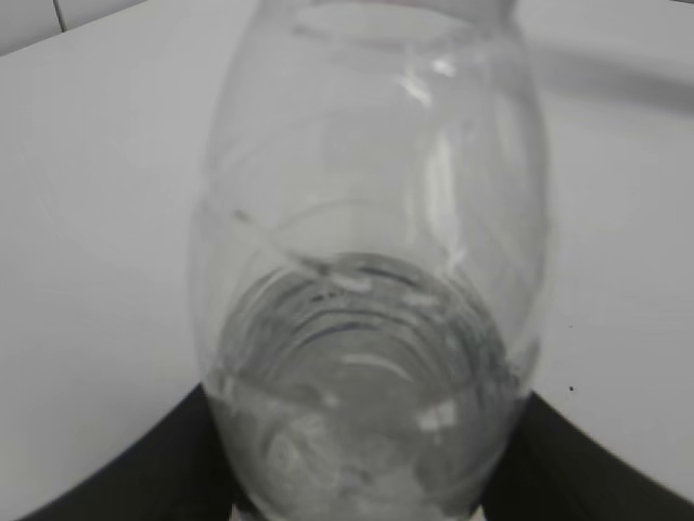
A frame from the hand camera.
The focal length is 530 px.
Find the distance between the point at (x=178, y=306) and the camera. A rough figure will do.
23 cm
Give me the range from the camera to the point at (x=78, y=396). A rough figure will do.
19 cm
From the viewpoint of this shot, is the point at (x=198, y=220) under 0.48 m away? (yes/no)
yes
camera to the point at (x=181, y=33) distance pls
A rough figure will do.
41 cm
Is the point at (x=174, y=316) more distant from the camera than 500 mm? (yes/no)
no
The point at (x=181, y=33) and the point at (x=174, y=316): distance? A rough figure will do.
28 cm
